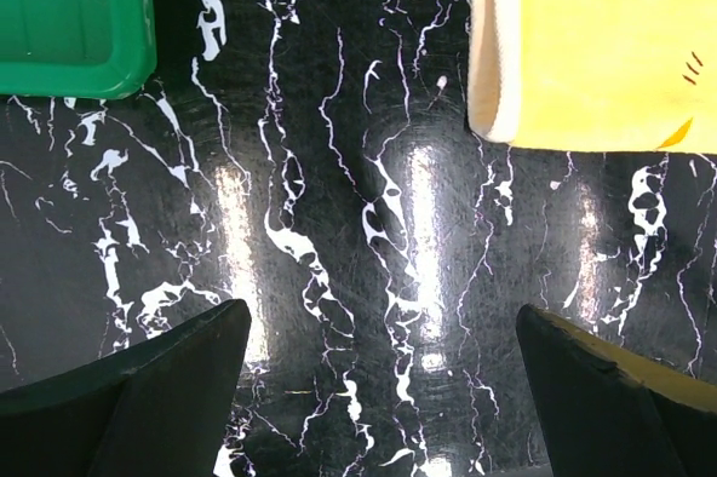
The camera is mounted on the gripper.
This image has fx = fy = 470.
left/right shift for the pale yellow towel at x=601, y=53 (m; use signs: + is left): -0.116
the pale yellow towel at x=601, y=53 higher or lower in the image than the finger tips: higher
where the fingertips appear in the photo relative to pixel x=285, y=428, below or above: above
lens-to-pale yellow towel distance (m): 0.254
